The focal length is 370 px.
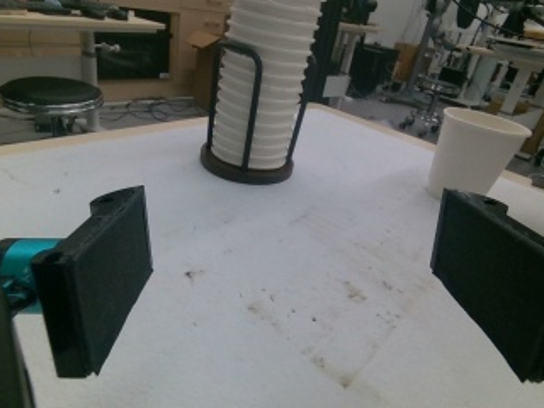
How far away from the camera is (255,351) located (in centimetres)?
20.8

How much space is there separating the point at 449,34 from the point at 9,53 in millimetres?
4106

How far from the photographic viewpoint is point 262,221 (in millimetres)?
329

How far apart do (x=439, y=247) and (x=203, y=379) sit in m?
0.14

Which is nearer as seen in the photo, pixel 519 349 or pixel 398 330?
pixel 519 349

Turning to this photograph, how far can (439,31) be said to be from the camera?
157.70 inches

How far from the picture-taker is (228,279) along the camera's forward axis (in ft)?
0.84

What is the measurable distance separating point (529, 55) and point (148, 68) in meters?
2.33

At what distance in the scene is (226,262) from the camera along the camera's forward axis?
27.1cm

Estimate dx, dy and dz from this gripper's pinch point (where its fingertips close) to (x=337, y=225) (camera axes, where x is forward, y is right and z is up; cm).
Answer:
(23.2, 5.5, -1.2)

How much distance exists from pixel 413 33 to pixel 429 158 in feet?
14.49

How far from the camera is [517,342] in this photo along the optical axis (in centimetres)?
7.4

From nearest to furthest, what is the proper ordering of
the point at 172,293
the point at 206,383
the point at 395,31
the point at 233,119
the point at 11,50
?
the point at 206,383 < the point at 172,293 < the point at 233,119 < the point at 11,50 < the point at 395,31

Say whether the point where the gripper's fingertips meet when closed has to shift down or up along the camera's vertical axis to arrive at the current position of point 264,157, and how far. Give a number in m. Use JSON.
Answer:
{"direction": "up", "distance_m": 0.057}

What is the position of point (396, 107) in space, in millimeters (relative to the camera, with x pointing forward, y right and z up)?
(3771, 1259, 972)

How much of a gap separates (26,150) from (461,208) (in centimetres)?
41.4

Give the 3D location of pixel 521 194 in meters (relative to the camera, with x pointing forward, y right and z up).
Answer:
(0.503, 0.333, 0.013)

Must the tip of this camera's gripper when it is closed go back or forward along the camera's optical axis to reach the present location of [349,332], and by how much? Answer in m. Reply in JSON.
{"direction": "forward", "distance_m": 0.119}

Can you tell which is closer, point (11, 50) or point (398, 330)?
point (398, 330)

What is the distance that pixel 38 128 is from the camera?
6.310ft

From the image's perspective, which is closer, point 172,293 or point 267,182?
point 172,293

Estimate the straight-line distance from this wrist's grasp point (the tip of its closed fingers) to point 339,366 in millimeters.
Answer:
131

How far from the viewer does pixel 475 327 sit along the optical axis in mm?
256

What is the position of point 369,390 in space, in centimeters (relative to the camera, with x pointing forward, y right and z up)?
(19.9, 5.2, -10.0)

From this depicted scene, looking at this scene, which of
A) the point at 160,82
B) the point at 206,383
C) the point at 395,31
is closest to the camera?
the point at 206,383

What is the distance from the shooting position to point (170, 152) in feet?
1.41

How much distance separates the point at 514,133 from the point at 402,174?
0.14 m
